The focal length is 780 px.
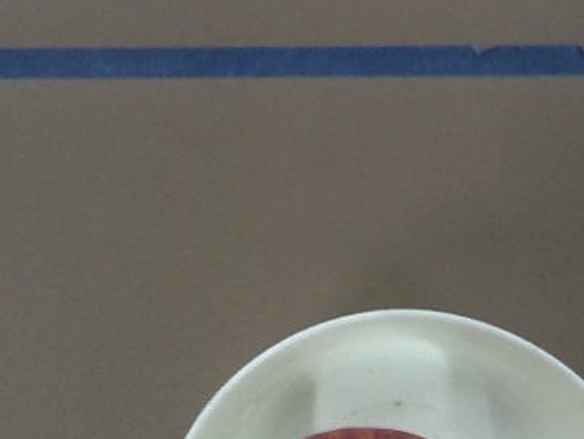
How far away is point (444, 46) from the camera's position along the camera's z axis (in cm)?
23.6

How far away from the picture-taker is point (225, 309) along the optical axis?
0.236 m

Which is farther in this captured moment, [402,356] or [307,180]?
[307,180]

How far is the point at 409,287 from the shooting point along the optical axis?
0.232 meters

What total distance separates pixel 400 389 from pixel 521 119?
0.288ft

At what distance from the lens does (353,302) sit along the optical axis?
9.17 inches

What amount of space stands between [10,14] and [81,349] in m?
0.107

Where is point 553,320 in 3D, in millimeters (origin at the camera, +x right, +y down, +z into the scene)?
(77, 30, 228)

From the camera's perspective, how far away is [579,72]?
0.761ft

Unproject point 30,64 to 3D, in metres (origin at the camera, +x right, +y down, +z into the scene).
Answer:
(-0.081, -0.048, 0.244)

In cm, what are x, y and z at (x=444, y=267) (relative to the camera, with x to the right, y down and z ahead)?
(4.6, 1.4, 23.2)

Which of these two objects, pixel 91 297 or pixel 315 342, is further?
pixel 91 297

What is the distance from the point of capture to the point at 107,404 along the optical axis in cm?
23.6

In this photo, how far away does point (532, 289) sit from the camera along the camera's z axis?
22.9 centimetres

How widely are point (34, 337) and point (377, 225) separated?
110 mm

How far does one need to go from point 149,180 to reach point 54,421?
0.079 m

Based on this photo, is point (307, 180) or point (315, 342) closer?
point (315, 342)

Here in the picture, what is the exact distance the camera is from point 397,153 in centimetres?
23.5

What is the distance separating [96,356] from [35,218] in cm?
4.6

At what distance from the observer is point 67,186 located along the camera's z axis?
0.241m

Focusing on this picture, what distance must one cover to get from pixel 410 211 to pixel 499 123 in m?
0.038
